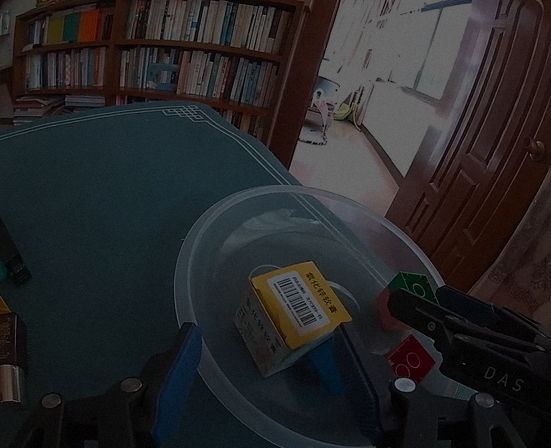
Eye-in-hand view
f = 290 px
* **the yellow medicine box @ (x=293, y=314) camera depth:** 13.7 centimeters.
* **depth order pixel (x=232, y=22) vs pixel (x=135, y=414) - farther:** Pixel (x=232, y=22).
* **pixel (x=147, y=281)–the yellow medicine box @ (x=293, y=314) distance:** 11.2 centimeters.
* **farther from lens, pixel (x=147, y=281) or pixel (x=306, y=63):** Pixel (x=306, y=63).
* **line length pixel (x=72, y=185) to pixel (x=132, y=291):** 15.5 centimeters.
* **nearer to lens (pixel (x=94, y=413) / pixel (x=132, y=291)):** Pixel (x=94, y=413).
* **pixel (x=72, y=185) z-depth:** 24.1 centimeters.
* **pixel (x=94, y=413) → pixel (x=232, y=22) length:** 132.0 centimeters.
